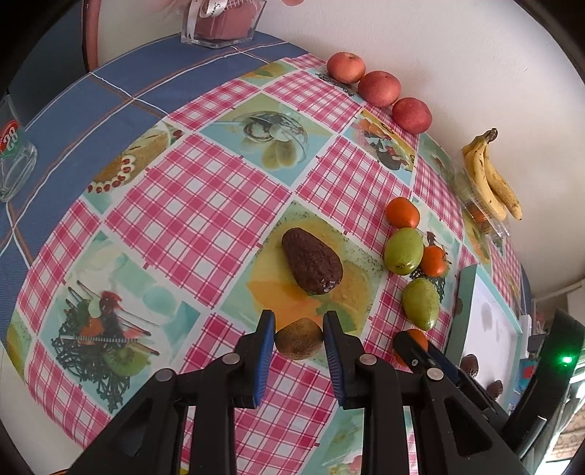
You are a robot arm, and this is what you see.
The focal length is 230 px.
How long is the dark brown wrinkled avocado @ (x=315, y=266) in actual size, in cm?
5.4 cm.
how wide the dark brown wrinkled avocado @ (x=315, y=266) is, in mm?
34 mm.
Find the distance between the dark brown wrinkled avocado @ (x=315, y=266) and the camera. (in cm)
15.6 cm.
